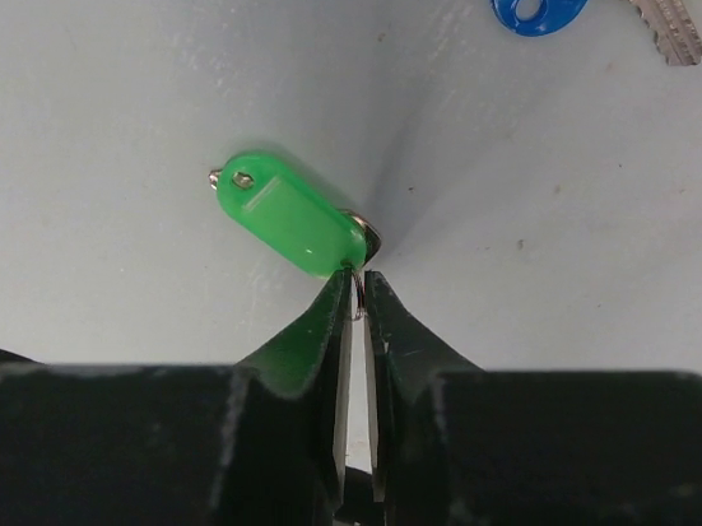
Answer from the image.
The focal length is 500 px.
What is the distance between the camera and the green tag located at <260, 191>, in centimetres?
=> 14
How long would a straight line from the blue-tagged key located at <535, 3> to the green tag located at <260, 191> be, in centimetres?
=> 8
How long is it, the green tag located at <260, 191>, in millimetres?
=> 49
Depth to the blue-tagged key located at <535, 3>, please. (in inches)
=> 4
